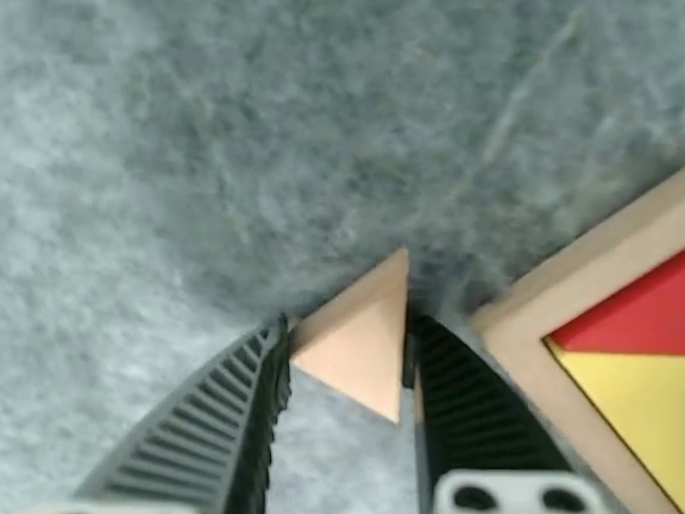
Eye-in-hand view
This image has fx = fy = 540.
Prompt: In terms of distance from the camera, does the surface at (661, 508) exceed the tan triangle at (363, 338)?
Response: yes

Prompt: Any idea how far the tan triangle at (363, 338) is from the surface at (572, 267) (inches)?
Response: roughly 1.8 in

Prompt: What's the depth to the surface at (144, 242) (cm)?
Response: roughly 11.4 cm

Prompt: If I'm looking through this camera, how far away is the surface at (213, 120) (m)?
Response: roughly 0.102 m

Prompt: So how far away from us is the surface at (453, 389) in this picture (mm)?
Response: roughly 99 mm

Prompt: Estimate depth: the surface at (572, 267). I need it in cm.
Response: roughly 11.1 cm

